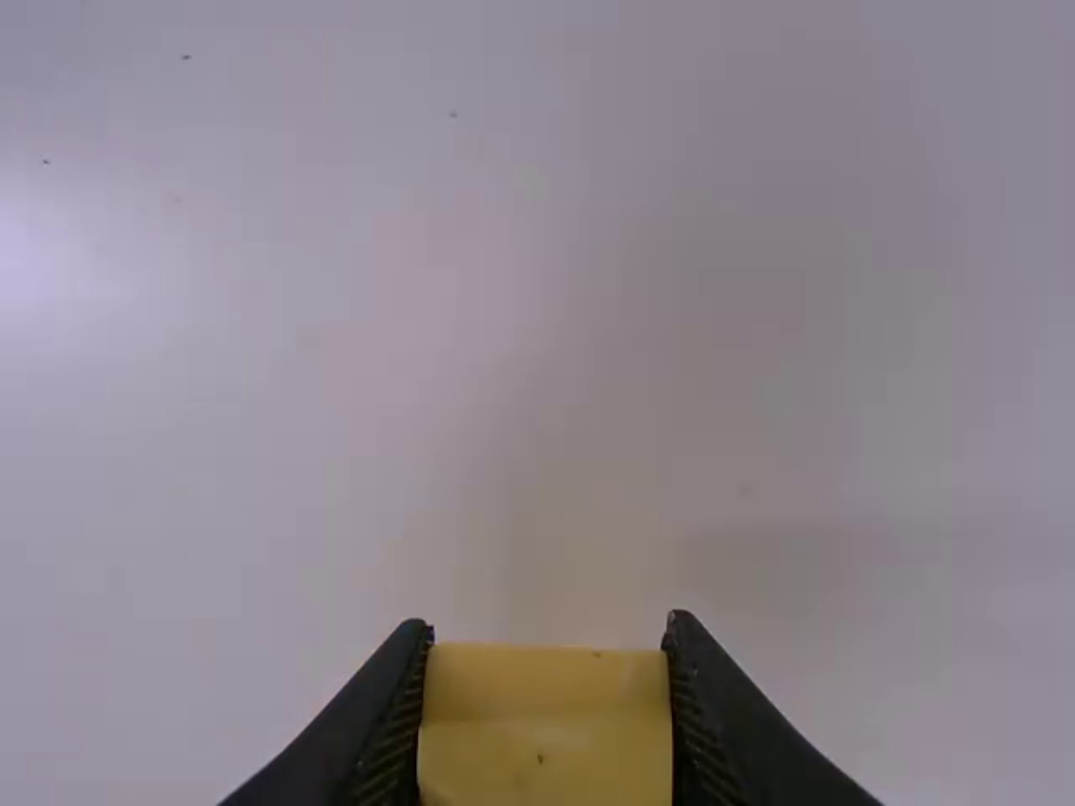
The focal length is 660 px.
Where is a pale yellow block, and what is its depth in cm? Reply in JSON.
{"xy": [565, 726], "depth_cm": 8.2}
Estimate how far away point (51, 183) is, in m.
0.12
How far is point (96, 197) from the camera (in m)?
0.12
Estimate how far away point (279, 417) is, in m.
0.13
